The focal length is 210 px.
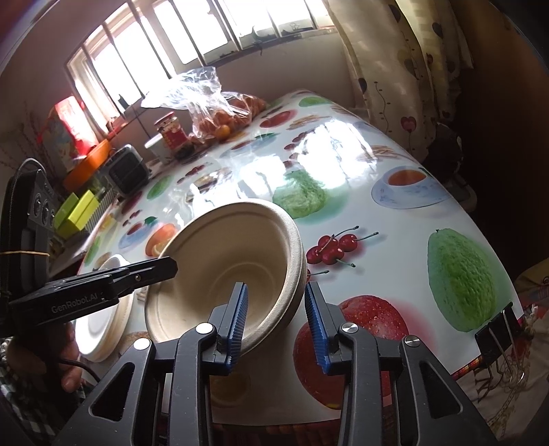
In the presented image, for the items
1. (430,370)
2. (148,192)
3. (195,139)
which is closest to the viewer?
(430,370)

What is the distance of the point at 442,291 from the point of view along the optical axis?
4.56 inches

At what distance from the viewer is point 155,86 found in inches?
22.86

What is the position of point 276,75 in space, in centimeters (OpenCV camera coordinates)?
(0.9, -54.1, 57.7)

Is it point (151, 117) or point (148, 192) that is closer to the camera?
point (148, 192)

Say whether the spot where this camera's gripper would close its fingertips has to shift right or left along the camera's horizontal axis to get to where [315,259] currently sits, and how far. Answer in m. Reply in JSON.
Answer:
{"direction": "right", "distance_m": 0.035}

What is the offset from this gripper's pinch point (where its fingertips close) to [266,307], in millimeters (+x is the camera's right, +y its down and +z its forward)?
(-7, 18, 21)

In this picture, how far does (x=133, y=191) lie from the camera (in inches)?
20.27

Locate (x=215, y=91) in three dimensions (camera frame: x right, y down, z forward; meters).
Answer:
(-0.164, -0.403, 0.484)

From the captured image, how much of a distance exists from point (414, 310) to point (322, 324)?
0.089m

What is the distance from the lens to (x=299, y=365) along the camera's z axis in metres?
0.129

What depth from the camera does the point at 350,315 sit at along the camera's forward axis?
14.0 centimetres

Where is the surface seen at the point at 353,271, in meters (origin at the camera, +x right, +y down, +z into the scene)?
(0.064, 0.031, 0.160)

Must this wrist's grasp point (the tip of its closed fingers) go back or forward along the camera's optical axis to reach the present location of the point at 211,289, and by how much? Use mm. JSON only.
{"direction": "forward", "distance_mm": 48}

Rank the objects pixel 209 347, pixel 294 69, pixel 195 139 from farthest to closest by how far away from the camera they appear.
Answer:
pixel 294 69 → pixel 195 139 → pixel 209 347

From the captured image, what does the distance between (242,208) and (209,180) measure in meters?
0.227

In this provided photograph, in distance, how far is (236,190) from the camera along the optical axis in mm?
305

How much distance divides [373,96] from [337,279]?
484 mm

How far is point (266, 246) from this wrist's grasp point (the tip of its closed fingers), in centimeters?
4.5

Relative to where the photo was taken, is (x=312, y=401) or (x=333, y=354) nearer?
(x=333, y=354)

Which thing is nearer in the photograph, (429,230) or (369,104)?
(429,230)

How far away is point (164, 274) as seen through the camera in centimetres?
15.0

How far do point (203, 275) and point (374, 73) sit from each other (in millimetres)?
549

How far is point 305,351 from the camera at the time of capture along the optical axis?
0.135 metres

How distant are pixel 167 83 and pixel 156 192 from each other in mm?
351

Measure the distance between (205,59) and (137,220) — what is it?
0.619m

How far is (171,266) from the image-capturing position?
157 millimetres
